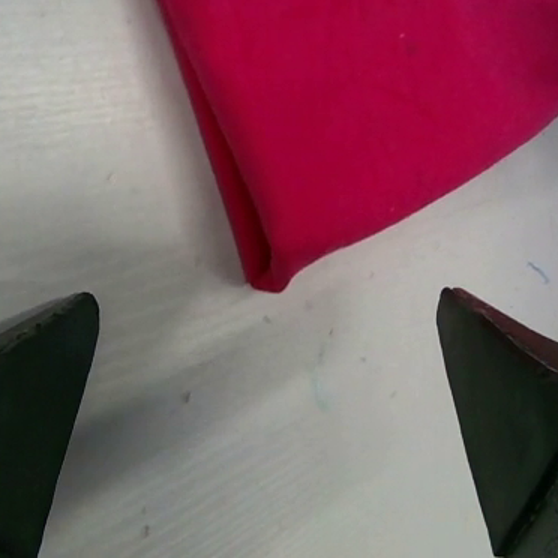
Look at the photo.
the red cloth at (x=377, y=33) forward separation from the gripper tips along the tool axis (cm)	9.6
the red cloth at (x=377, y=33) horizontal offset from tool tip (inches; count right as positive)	1.4
